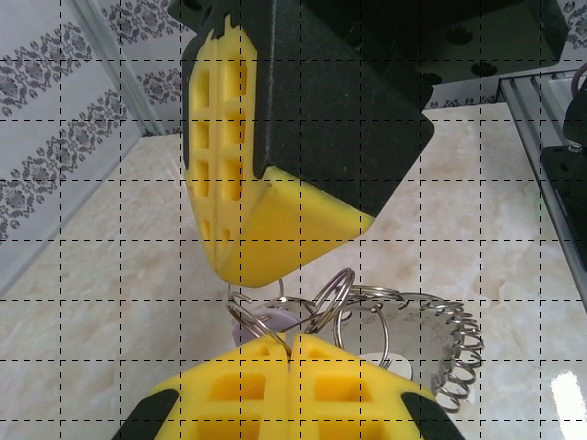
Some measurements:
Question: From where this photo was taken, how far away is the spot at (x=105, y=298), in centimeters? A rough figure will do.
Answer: 46 cm

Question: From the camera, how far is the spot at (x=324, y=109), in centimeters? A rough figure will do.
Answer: 8 cm

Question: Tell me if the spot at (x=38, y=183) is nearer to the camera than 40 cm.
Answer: no

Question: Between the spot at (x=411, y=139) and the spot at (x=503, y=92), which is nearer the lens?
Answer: the spot at (x=411, y=139)

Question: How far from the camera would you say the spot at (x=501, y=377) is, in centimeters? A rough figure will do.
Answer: 29 cm

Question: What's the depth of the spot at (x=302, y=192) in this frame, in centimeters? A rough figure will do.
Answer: 8 cm

